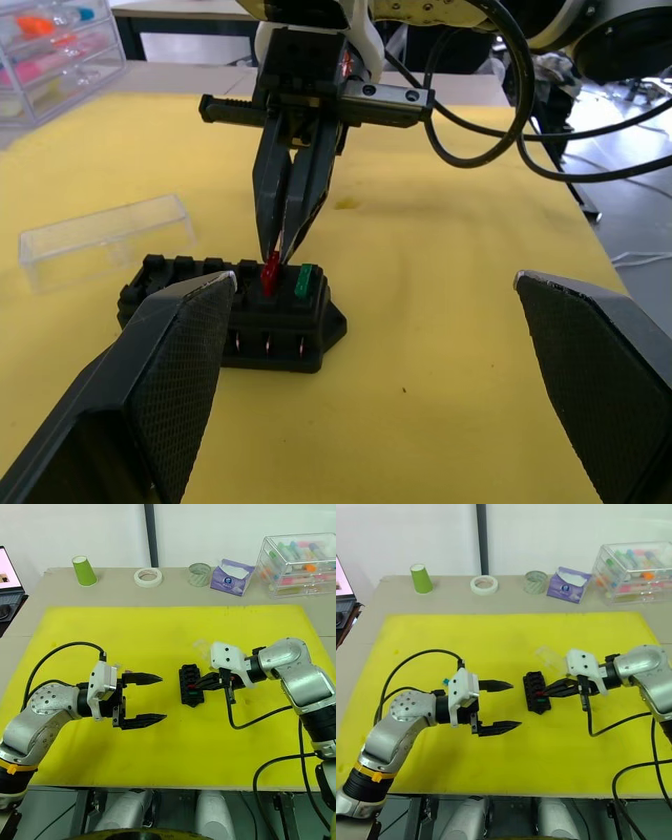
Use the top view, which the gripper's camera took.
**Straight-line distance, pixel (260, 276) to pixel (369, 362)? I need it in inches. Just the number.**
2.4

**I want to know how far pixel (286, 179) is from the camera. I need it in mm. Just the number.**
191

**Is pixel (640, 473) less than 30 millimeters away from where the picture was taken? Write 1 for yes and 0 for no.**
0

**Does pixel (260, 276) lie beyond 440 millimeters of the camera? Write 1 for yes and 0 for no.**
0

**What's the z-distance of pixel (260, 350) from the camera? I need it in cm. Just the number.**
17.4

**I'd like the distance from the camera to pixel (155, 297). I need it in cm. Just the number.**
7.9

